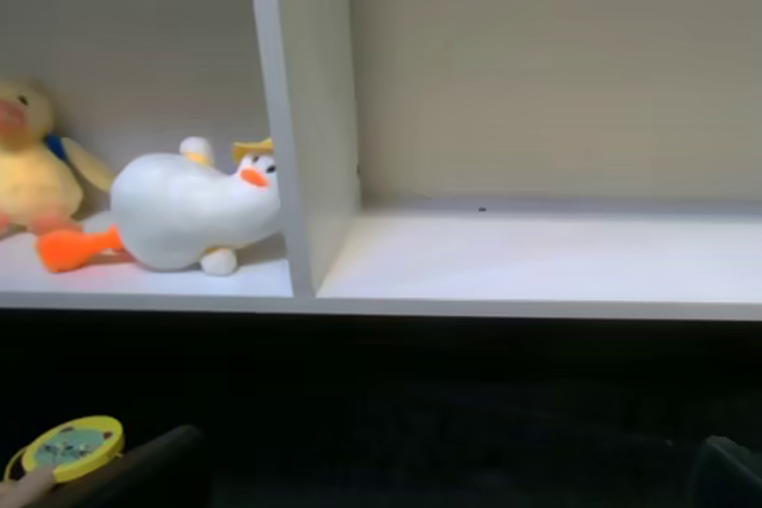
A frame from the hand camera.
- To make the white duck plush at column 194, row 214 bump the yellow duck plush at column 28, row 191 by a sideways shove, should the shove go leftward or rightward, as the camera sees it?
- leftward
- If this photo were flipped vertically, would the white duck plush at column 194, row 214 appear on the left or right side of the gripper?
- left
